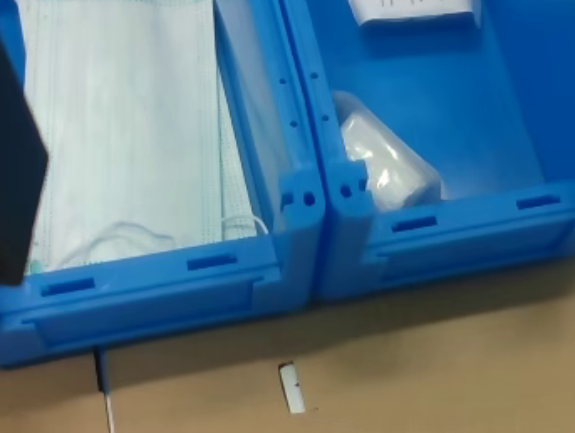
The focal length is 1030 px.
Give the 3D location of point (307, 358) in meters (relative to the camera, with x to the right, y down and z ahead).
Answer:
(0.009, 0.066, 0.482)

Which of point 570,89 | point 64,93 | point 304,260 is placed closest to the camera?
point 304,260

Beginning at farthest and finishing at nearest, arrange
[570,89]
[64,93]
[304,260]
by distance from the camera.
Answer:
1. [64,93]
2. [570,89]
3. [304,260]

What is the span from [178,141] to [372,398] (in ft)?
0.536

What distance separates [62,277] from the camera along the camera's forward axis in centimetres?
43.6

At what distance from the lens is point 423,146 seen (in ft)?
1.794

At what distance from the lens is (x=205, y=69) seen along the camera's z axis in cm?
55.3

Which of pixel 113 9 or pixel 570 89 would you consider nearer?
pixel 570 89

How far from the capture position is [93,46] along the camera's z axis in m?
0.555

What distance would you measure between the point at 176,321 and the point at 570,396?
185mm

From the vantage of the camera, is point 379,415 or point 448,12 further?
point 448,12

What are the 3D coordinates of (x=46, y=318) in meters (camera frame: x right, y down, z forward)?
(-0.098, 0.042, 0.432)

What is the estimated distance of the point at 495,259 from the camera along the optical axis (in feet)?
1.621

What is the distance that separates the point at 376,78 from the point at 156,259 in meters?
0.186

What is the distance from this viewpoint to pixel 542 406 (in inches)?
18.40

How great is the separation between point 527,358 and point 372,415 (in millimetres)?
81

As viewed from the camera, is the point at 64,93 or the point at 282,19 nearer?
the point at 282,19

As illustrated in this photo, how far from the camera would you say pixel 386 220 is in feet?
1.500

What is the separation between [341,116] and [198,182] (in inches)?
3.29

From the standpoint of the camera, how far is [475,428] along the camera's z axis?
46.0 centimetres

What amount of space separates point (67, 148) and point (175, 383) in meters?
0.130

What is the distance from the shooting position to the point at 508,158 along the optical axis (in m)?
0.543

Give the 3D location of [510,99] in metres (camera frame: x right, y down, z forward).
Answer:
(0.121, -0.064, 0.561)
